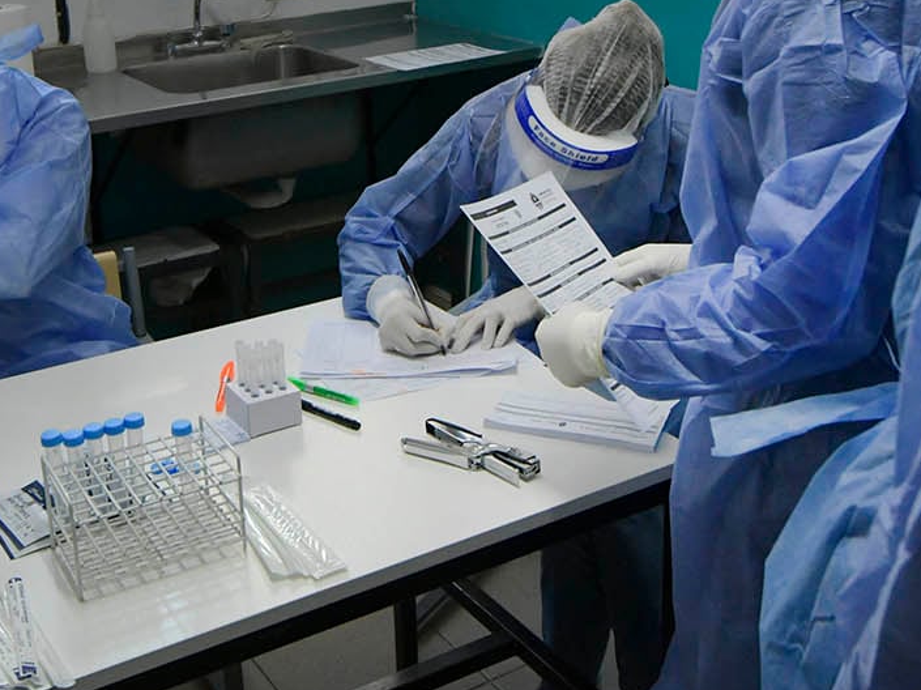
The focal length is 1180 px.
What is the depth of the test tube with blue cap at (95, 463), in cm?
132.1
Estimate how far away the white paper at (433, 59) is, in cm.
339.6
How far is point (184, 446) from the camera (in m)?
1.354
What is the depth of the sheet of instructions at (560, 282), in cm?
171.6
